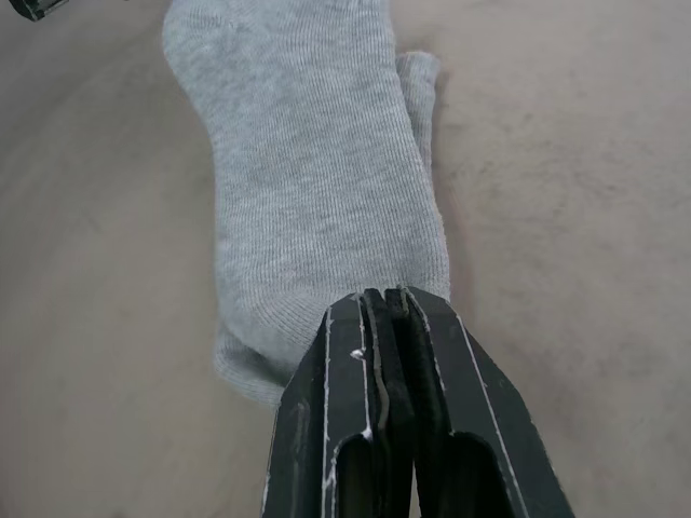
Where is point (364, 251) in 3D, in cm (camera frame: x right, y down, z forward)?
(0.6, -0.2, 12.7)

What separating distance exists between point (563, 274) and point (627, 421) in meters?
0.040

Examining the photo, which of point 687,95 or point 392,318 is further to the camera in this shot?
point 687,95

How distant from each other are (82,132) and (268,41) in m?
0.126

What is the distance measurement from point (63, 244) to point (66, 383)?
0.066 meters

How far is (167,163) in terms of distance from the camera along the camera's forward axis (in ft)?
0.615

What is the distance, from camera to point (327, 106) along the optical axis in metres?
0.147

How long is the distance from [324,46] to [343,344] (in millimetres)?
124

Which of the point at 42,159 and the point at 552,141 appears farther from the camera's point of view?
the point at 42,159

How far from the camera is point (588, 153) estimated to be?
13.4 centimetres

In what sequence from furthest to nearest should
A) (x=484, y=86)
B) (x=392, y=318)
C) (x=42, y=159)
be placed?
1. (x=42, y=159)
2. (x=484, y=86)
3. (x=392, y=318)

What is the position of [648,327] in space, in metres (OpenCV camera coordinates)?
(0.079, 0.018, 0.108)

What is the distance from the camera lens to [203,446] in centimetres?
12.7

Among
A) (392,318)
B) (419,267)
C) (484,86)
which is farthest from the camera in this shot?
(484,86)

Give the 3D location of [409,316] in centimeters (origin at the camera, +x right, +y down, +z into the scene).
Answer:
(1.2, 1.1, 7.9)

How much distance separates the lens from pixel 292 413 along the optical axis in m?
0.062

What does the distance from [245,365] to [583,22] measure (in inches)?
6.83

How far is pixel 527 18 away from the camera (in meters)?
0.165

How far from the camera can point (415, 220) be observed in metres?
0.128

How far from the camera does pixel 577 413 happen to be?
0.104 m

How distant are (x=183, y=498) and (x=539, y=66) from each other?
188 millimetres

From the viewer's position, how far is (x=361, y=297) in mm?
88

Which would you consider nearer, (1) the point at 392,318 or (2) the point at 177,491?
(1) the point at 392,318
